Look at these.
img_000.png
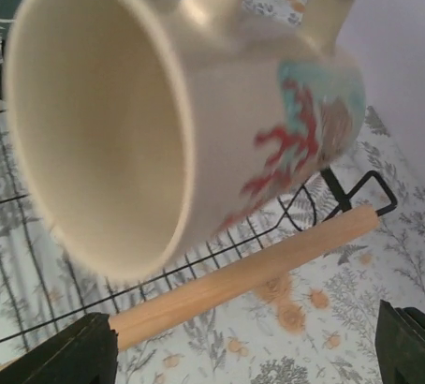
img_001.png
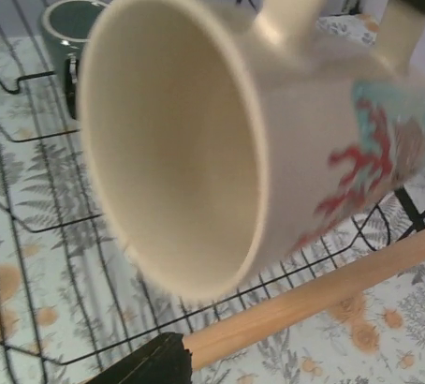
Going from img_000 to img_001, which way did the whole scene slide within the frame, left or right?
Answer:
right
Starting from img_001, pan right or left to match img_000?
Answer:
right
